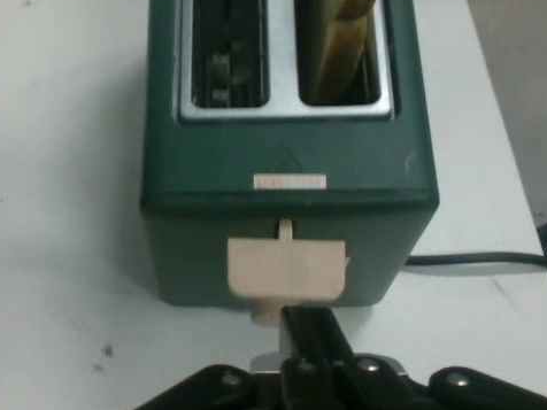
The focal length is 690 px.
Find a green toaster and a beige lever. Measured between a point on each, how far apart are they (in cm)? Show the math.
Green toaster: pixel (284, 156), depth: about 29.2 cm
Beige lever: pixel (286, 268), depth: about 29.6 cm
Difference across the image: about 4.7 cm
Depth difference = 29.6 - 29.2 = 0.4 cm
Straight-line distance = sqrt(difference across the image^2 + depth difference^2) = sqrt(4.7^2 + 0.4^2) = 4.7 cm
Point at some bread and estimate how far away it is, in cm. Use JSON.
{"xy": [347, 14], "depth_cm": 28.8}
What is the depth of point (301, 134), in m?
0.29
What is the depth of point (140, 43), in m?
0.53
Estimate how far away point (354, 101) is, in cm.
32.2
